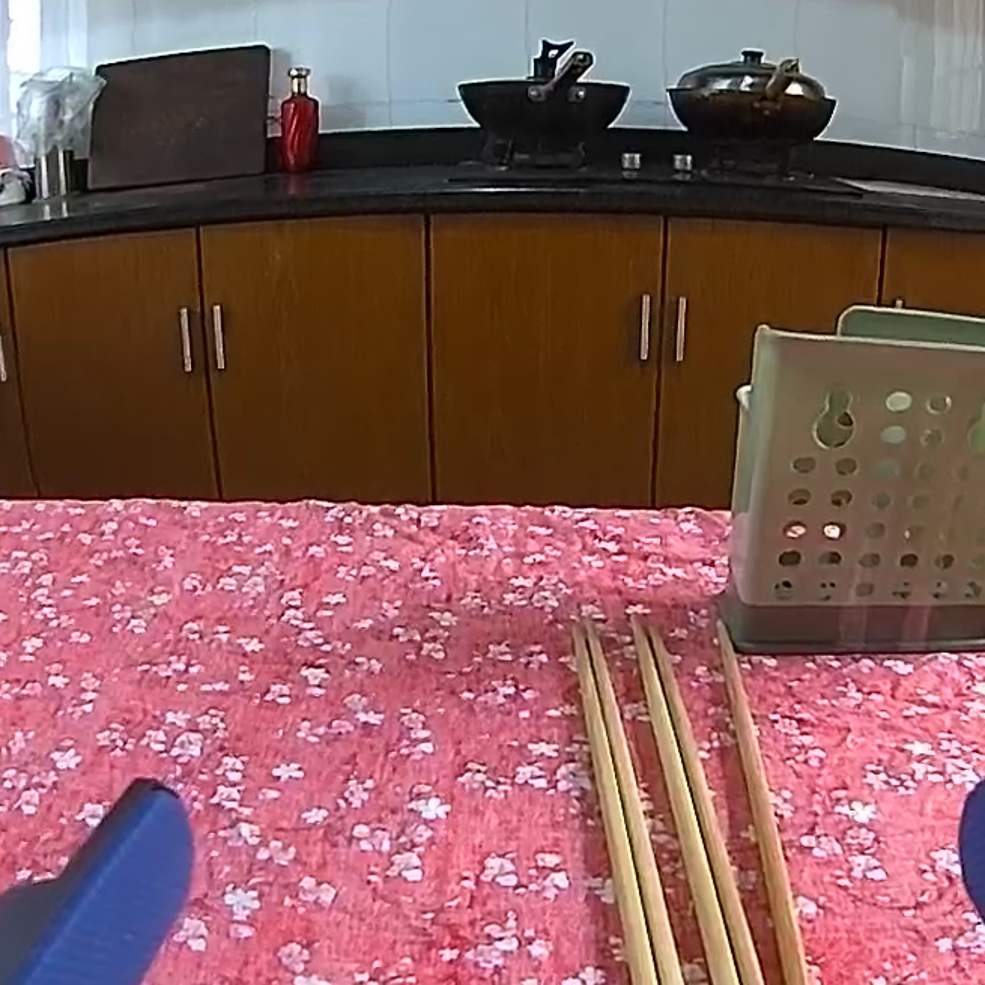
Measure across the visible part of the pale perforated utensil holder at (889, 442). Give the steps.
Actual span ≈ 15.5 cm
Opposite edges: (880, 650), (906, 311)
Span in the image = √((906 - 880)² + (650 - 311)²) = 340 px
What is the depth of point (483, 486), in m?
1.579
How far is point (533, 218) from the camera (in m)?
1.399
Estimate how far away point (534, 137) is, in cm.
155.9
